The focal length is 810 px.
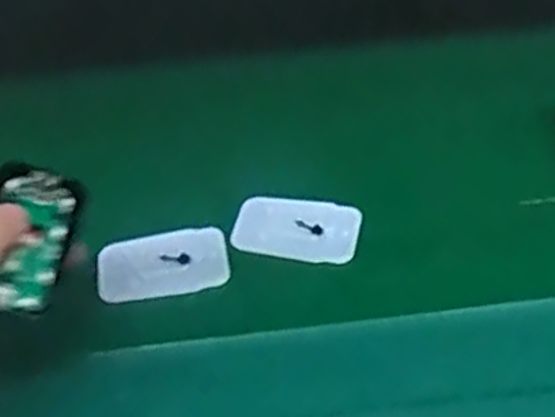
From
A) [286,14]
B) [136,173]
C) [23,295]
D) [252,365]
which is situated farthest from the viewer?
[286,14]

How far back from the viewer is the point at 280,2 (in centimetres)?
94.0

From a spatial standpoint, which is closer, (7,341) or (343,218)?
(7,341)

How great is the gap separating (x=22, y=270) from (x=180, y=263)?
0.341 feet

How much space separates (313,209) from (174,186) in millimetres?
177

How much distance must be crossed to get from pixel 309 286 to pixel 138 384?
106 mm

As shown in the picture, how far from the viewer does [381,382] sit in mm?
375

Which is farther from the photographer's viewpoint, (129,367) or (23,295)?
(129,367)

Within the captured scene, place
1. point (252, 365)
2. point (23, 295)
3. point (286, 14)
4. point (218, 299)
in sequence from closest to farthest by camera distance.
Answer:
point (23, 295), point (252, 365), point (218, 299), point (286, 14)

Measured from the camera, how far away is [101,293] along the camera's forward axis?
42.8 centimetres

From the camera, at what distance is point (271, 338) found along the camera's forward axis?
1.301 feet

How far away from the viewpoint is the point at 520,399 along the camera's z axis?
365mm

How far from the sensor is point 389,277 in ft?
1.46

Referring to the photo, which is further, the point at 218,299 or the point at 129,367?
the point at 218,299

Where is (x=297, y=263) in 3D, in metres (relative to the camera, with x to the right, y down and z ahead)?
(0.011, 0.030, 0.441)

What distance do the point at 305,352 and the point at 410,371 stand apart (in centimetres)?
5.1

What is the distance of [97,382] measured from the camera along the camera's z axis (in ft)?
1.25

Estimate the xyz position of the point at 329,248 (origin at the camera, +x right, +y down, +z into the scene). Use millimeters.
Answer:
(29, 22, 447)

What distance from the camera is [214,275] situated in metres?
0.44

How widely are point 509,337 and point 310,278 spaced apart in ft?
0.36

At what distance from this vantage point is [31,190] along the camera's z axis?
1.209ft

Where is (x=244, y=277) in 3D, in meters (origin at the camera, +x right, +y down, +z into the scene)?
(-0.018, 0.037, 0.440)

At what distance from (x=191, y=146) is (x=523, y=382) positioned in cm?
32.6
